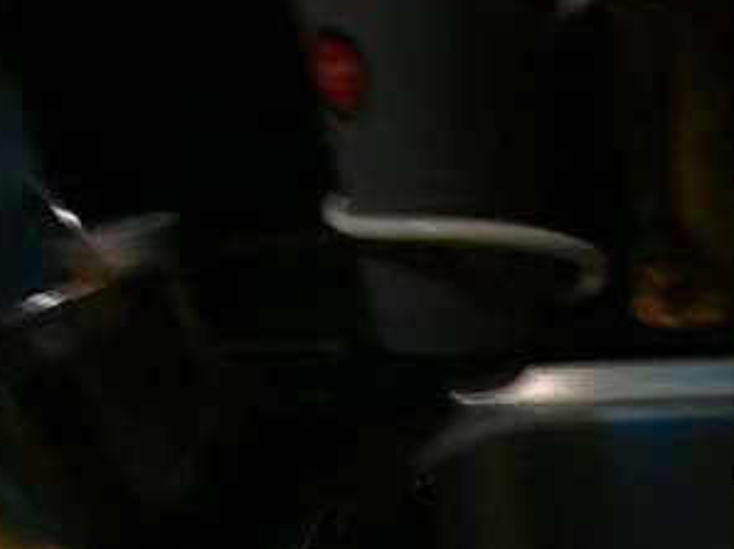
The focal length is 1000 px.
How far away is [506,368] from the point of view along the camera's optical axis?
21.17 inches

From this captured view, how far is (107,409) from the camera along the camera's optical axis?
1.127 feet

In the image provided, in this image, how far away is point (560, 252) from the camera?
49.9 cm

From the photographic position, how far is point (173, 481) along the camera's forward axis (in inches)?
14.16

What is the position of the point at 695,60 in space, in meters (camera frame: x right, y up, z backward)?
(0.158, 0.104, -0.473)

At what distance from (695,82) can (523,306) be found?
14.6 cm

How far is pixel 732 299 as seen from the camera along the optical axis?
513 mm

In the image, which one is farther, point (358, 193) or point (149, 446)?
point (358, 193)

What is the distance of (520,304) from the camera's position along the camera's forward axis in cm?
53.4

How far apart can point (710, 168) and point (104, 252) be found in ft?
1.252

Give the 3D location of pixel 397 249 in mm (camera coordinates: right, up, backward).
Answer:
(17, 13, -533)

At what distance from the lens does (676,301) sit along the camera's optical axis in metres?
0.518

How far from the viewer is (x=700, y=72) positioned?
18.68 inches

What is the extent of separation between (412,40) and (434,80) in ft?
0.070

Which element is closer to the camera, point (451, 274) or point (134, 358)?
point (134, 358)

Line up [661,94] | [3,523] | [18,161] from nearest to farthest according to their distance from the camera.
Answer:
1. [3,523]
2. [661,94]
3. [18,161]

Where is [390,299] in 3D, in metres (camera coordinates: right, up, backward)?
(0.014, -0.014, -0.556)

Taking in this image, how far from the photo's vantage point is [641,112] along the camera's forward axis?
488 millimetres

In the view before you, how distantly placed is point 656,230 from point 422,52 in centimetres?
14.9

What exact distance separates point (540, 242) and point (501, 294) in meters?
0.046

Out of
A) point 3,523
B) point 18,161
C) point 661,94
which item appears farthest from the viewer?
point 18,161

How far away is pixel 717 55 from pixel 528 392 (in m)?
0.194

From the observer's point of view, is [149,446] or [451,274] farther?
[451,274]
